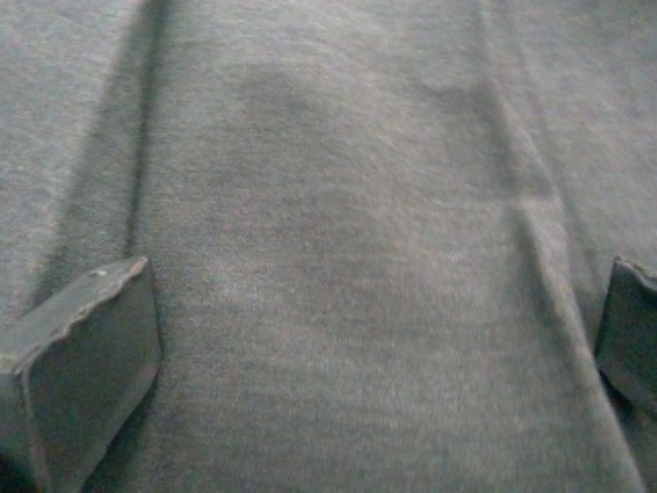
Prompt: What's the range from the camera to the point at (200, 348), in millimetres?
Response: Estimated at 95 millimetres.

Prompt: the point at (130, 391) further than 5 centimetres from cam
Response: Yep.

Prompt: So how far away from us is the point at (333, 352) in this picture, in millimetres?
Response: Approximately 95 millimetres.

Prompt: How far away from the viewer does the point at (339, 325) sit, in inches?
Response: Depth: 4 inches.

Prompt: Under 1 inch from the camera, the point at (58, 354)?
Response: Nope.

